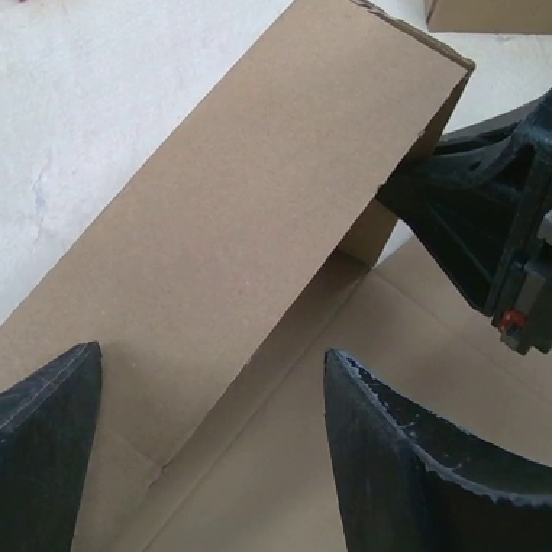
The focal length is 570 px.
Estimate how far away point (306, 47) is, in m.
0.179
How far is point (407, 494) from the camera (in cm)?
7.7
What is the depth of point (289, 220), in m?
0.163
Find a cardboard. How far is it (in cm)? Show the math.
Location: (202, 254)
Endpoints: (121, 194), (271, 330)
Size in pixels = sqrt((271 - 121)^2 + (330 - 194)^2) = 202 px
Real size ≈ 5.9 cm
Distance = focal length * real size / size in pixels = 570 * 5.9 / 202 = 16.6 cm
